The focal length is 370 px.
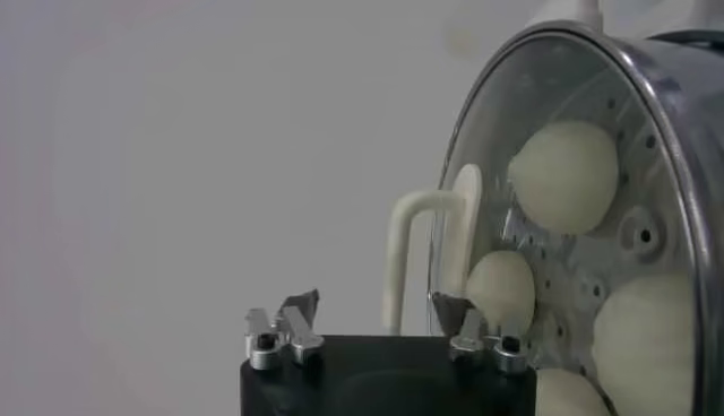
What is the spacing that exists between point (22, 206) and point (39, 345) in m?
0.221

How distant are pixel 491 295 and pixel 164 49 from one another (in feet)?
1.913

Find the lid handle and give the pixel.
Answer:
[396, 254]

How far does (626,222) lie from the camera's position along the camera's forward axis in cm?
22.6

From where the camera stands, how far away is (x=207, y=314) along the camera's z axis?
1.911ft

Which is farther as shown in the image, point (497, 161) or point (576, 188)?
point (497, 161)

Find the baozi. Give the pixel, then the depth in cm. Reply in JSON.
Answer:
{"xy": [563, 175], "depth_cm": 23.7}

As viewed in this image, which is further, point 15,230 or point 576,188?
point 15,230

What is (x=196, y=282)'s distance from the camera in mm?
581

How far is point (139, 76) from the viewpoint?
0.570m

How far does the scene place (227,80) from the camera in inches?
22.39

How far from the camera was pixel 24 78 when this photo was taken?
0.569 metres

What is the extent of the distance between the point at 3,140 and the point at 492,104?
717 millimetres

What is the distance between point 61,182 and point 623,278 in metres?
0.725

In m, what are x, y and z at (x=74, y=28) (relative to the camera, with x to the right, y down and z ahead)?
(-0.447, -0.279, 0.568)

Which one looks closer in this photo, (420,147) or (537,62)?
(537,62)

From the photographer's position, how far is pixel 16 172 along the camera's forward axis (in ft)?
1.883

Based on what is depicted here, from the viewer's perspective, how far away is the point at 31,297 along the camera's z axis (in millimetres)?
581

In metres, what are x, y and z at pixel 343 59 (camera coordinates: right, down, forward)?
(-0.031, -0.230, 0.569)
